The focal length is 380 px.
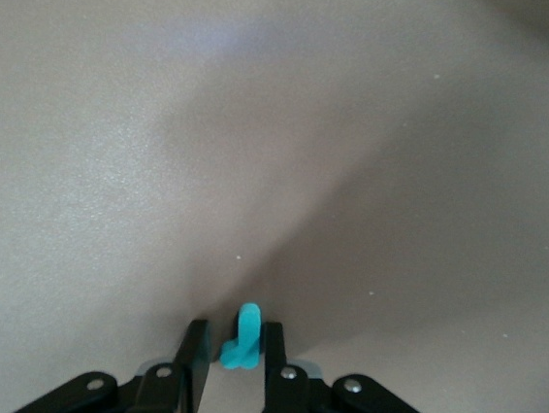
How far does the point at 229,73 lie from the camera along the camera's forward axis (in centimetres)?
13.8

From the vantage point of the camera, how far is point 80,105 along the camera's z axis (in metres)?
0.137

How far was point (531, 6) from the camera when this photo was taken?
0.452 feet

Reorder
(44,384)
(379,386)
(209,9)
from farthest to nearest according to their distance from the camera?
(44,384)
(209,9)
(379,386)

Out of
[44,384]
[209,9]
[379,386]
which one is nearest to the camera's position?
[379,386]

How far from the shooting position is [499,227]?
0.153 m

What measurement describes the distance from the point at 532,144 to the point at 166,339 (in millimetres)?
166

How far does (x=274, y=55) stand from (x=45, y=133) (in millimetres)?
91

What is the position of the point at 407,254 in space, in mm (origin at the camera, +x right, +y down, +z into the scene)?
(54, 19, 153)

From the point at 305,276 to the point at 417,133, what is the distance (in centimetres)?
7.1

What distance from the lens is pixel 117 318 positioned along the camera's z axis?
0.501 ft

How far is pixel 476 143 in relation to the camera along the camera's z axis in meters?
0.146

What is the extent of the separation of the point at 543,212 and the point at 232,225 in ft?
0.410

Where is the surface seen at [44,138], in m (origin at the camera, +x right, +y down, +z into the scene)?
(-0.087, -0.026, 0.139)

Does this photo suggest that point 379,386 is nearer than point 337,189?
Yes

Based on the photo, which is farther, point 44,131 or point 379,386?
point 44,131

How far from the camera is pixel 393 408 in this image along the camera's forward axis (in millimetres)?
101

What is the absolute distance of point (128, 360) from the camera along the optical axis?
0.513 feet

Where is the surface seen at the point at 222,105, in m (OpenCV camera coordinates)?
(-0.019, -0.038, 0.140)

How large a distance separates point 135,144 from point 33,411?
9.0 cm

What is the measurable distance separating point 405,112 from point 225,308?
105 mm

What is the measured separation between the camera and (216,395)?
0.528 ft
